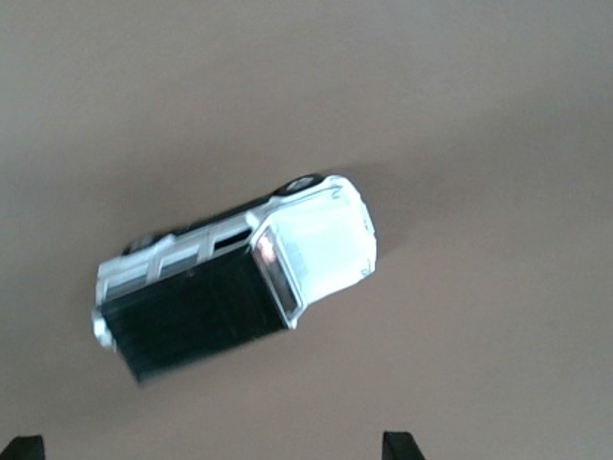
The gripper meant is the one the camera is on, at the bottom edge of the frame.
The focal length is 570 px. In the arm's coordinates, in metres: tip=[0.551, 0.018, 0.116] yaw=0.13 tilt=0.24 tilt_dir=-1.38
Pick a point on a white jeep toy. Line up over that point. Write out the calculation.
White jeep toy: pixel (235, 277)
Going straight down, the gripper lands at: (224, 313)
Offset right in the picture ≈ 0.005 m
Offset up in the picture ≈ 0.017 m
Picture right, in the arm's axes = (cos(yaw), sin(yaw)) = (cos(0.13), sin(0.13)) = (0.992, 0.130)
Picture up, in the arm's axes = (-sin(yaw), cos(yaw)) = (-0.130, 0.992)
Move = offset right × picture right + offset up × picture up = 0.005 × (0.992, 0.130) + 0.017 × (-0.130, 0.992) = (0.003, 0.018) m
New position = tip + move = (0.551, 0.018) + (0.003, 0.018) = (0.554, 0.036) m
Distance to move = √(0.003² + 0.018²) = 0.018 m
Already lined up (within 0.02 m)? 0.018 < 0.02, so yes
